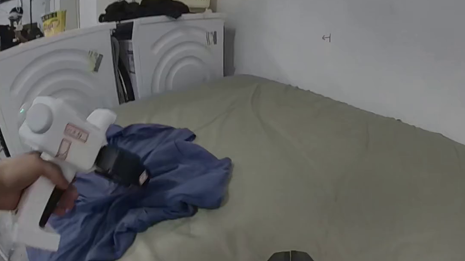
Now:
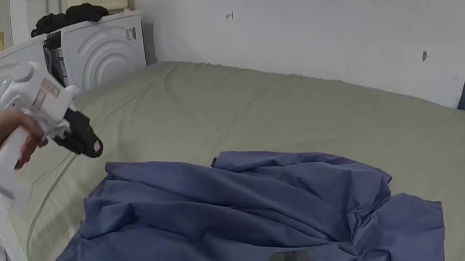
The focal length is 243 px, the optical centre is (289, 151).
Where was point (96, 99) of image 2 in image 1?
[167, 109]
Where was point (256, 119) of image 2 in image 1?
[373, 185]
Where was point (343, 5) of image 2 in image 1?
[455, 51]
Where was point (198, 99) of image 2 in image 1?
[297, 139]
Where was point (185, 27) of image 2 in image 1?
[273, 41]
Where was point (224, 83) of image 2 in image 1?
[322, 119]
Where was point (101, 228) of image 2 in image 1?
out of view
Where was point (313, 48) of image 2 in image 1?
[416, 92]
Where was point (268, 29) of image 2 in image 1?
[369, 61]
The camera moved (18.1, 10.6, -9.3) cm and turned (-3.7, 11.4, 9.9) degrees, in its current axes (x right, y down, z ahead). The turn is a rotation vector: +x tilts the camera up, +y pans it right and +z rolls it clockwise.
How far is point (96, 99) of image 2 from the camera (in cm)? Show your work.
Same point in image 1: (167, 109)
Lens distortion: too large to triangulate
Depth by eye ~ 77.5 cm
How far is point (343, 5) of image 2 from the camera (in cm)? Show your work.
Same point in image 1: (455, 51)
Lens distortion: too large to triangulate
Depth by eye ~ 94.7 cm
